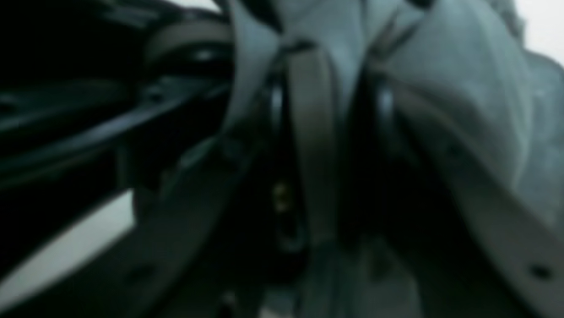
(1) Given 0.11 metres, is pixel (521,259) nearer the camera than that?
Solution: yes
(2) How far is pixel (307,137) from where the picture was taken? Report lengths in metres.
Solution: Around 0.097 metres.
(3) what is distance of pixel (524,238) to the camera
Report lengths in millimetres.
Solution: That's 61 millimetres.
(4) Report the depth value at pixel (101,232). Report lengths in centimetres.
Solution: It's 25.8 centimetres away.
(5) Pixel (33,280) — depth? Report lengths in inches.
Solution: About 10.2 inches.
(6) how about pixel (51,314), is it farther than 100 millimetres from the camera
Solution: no
